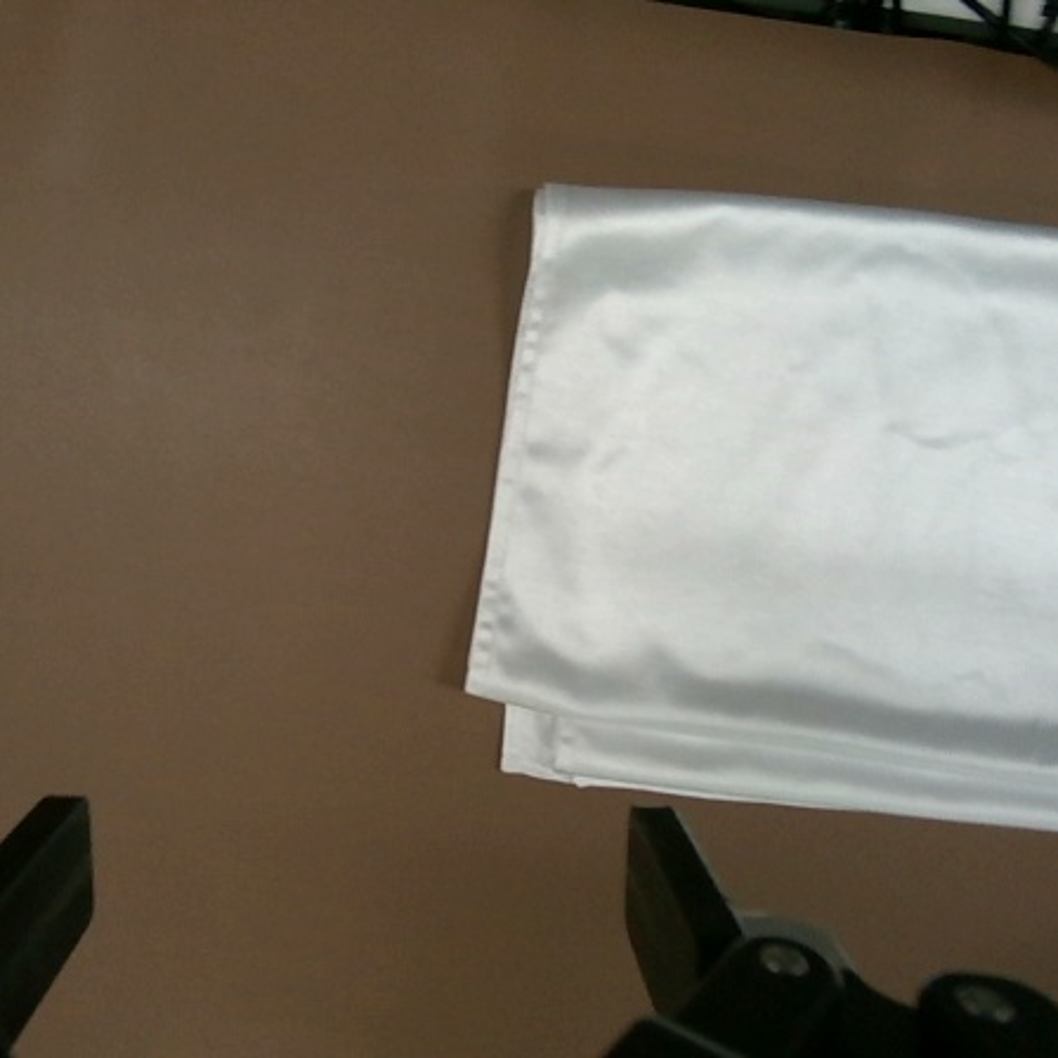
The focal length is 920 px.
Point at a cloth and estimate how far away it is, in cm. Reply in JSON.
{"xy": [827, 532], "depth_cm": 54.7}
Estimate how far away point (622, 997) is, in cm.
56.9
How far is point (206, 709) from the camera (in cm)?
57.2
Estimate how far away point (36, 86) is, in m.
0.56
